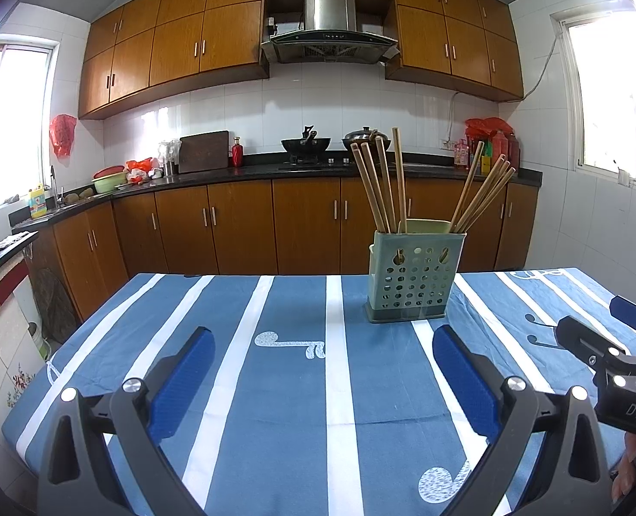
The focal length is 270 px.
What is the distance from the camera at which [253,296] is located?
45.7 centimetres

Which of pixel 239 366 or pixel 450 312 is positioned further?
pixel 450 312

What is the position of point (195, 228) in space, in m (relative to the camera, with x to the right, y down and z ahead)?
(-0.739, -0.176, 1.467)

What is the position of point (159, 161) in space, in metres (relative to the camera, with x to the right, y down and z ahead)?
(-1.250, -0.758, 1.709)

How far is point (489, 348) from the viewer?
0.302 metres

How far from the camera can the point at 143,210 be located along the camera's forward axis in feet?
4.604

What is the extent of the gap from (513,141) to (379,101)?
111.1 cm

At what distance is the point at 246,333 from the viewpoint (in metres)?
0.364

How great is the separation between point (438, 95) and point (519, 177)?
92.2 centimetres

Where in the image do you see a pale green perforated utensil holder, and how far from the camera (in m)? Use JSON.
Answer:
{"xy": [414, 275], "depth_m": 0.352}

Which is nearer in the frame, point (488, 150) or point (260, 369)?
point (260, 369)

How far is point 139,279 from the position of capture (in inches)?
19.83

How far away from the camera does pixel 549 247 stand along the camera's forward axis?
1378mm

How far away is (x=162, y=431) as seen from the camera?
6.2 cm

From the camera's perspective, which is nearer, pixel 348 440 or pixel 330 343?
pixel 348 440

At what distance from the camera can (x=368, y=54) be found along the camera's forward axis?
1.415 m

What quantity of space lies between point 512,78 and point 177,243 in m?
2.749

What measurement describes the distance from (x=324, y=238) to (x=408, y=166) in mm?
822

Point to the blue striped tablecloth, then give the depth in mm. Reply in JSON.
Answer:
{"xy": [290, 406], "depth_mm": 248}
